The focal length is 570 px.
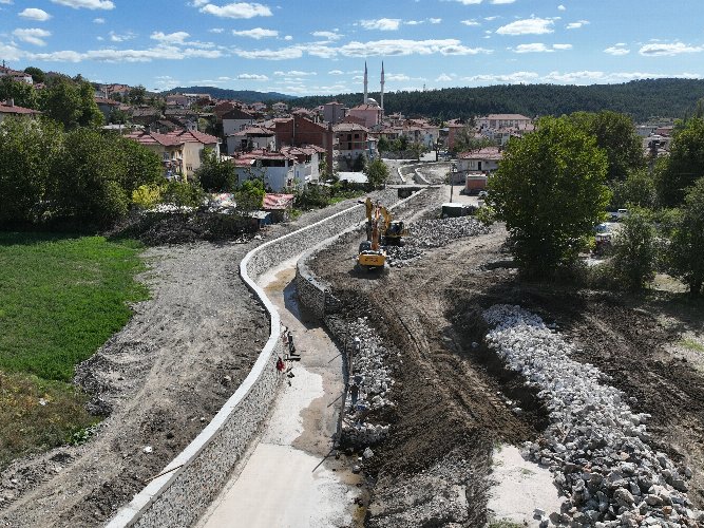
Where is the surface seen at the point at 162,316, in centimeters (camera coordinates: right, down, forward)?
(-797, 219, 2372)

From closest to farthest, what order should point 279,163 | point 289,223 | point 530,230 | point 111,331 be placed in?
point 111,331, point 530,230, point 289,223, point 279,163

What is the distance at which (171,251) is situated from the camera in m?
34.8

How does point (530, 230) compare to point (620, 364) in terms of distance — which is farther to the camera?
point (530, 230)

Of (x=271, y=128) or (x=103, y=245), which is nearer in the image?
(x=103, y=245)

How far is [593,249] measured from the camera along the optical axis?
32346 mm

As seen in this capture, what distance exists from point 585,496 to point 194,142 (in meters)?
54.5

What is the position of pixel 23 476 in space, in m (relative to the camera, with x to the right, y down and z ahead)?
(-7.43, 4.81, 12.74)

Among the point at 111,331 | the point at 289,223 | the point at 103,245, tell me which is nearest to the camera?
the point at 111,331

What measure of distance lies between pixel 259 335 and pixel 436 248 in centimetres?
1700

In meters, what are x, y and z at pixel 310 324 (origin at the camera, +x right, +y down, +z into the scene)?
(-1.92, 2.83, 26.49)

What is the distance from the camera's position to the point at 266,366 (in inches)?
740

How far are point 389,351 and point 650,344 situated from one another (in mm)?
9058

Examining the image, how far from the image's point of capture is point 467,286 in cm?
2726

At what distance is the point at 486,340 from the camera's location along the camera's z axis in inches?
818

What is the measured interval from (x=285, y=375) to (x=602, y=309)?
42.6 feet

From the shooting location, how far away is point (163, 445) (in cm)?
1461

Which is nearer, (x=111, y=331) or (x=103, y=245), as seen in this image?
(x=111, y=331)

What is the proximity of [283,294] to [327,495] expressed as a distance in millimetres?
16330

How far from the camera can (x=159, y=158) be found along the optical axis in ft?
151

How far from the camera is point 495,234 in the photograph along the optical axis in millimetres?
39664

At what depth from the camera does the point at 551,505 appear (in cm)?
1176

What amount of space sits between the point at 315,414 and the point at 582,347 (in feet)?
30.4
